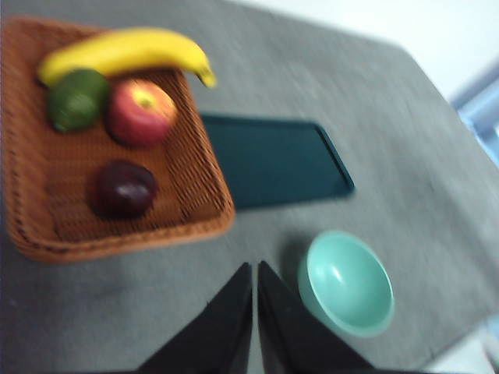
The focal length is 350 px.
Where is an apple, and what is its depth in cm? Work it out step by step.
Location: (141, 114)
Edge pixels: (132, 146), (150, 82)
Size in pixels = √((150 - 132)² + (146 - 82)²) = 66 px
Physical size ≈ 7.3 cm
Distance = focal length · physical size / size in pixels = 350 · 7.3 / 66 = 38.7 cm
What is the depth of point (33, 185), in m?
0.313
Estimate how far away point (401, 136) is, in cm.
77.8
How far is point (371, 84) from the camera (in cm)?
85.3
